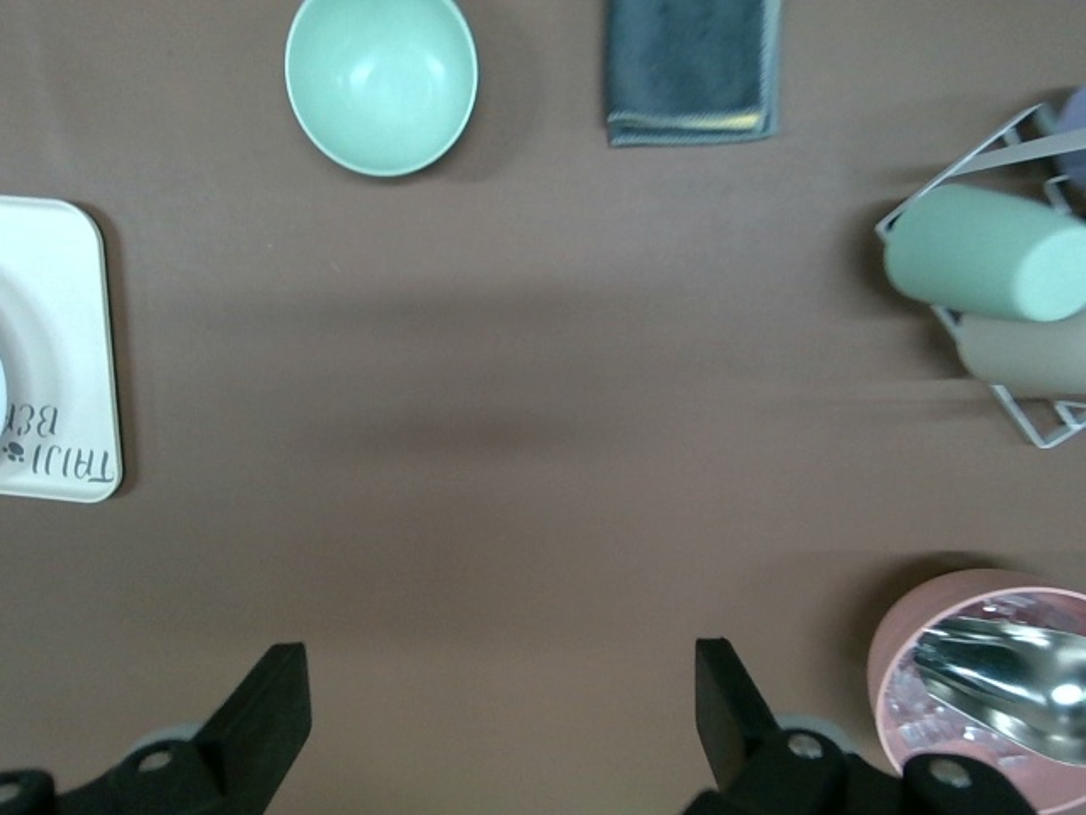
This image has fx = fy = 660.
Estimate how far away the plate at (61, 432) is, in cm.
59.6
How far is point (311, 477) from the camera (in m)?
0.586
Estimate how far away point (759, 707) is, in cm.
11.7
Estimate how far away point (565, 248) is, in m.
0.520
